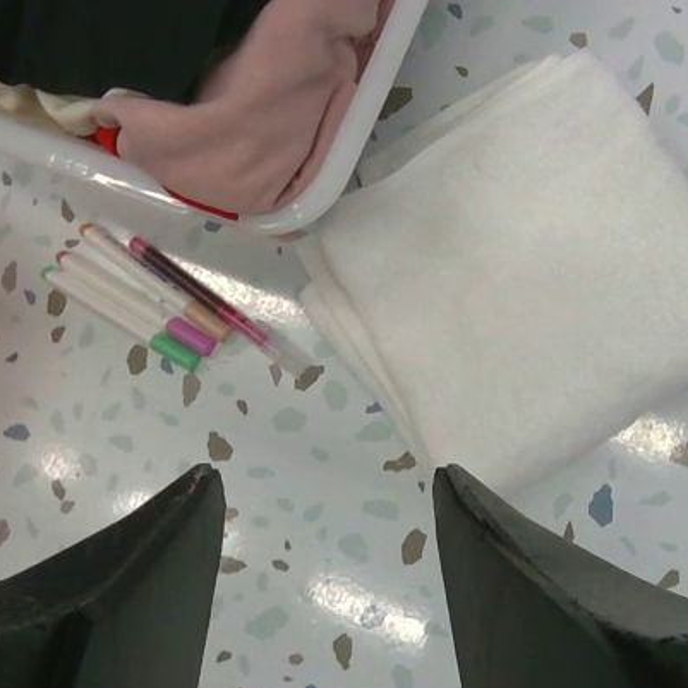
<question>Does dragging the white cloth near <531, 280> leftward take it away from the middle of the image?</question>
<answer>No</answer>
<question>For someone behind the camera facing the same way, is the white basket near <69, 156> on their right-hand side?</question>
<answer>No</answer>
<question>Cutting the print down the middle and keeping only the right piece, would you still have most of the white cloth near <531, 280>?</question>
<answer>Yes</answer>
